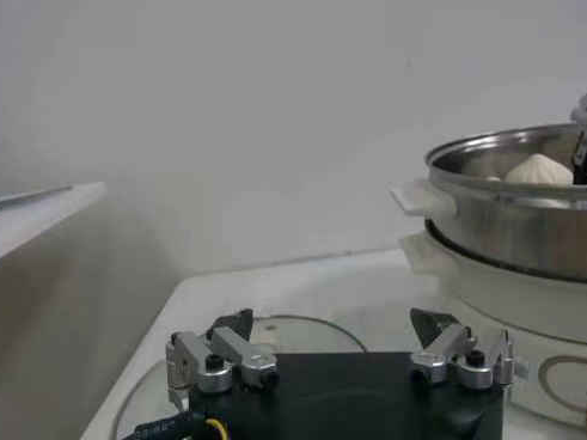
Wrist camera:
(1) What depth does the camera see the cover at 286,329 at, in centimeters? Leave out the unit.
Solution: 54
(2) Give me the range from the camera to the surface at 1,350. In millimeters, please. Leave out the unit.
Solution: 817
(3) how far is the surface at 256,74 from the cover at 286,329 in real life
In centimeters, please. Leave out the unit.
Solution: 40
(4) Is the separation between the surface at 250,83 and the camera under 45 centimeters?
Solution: no
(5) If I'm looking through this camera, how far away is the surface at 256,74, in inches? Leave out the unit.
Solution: 25
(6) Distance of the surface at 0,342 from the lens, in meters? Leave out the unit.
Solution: 0.81
